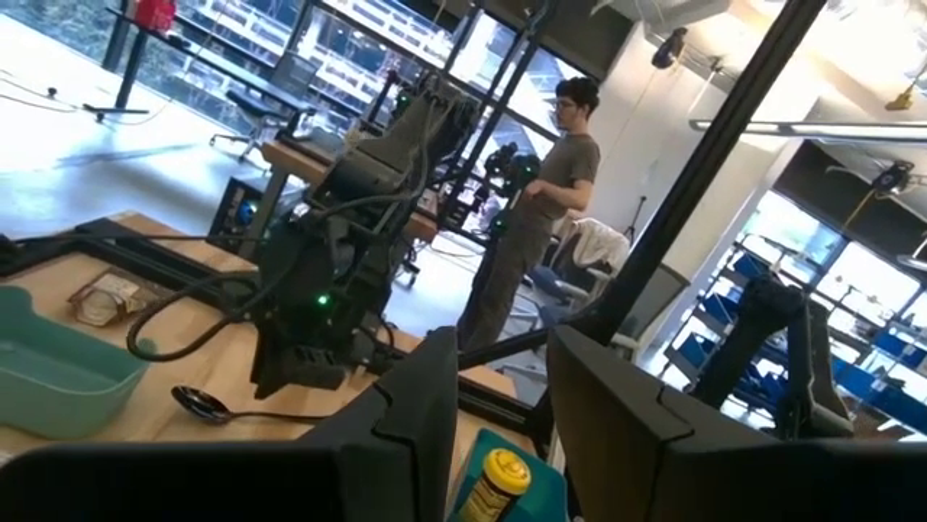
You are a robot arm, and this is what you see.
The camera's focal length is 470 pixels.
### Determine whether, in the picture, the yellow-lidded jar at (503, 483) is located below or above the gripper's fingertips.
Below

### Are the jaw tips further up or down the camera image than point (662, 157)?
Down

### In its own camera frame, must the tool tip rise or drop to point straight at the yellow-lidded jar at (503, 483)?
Down

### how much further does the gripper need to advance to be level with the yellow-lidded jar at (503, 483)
About 26.0 cm

